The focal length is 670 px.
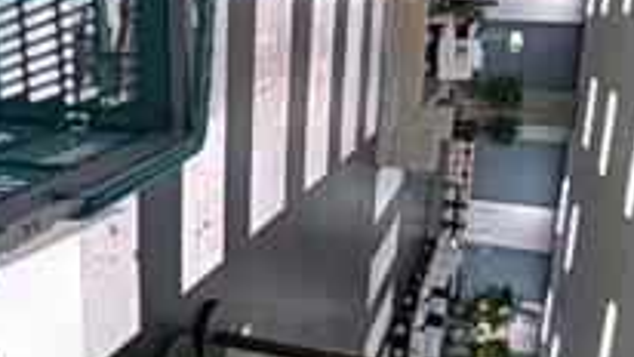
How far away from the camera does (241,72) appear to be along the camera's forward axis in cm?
287.8

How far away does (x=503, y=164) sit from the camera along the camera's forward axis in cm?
1447.1

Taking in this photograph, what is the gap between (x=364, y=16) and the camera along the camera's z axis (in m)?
5.200

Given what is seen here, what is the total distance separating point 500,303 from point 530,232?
4082 millimetres

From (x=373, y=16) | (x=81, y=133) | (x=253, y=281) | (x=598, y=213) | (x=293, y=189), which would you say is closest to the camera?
(x=81, y=133)

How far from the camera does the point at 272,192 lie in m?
3.483

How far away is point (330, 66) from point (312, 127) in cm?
51.9

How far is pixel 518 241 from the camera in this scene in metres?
14.495

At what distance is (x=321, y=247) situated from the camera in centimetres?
471.6

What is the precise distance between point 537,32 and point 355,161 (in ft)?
31.758

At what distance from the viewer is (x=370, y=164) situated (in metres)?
6.250

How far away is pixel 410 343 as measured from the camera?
925.5 centimetres

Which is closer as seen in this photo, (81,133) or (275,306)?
(81,133)

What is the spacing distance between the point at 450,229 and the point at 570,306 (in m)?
3.362

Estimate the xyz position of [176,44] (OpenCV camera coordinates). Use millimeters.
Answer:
(-76, -72, 354)

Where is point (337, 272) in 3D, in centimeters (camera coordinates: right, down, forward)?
(14.3, 74.3, 536.0)

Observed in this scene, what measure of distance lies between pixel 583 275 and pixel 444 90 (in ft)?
11.641

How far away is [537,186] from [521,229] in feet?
3.122

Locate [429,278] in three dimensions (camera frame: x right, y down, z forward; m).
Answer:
(1.759, 1.600, 10.981)

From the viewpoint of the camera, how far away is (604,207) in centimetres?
951.6

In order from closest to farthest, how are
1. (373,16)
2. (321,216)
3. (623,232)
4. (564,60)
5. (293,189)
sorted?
(293,189), (321,216), (373,16), (623,232), (564,60)

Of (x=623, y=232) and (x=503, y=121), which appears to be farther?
(x=503, y=121)
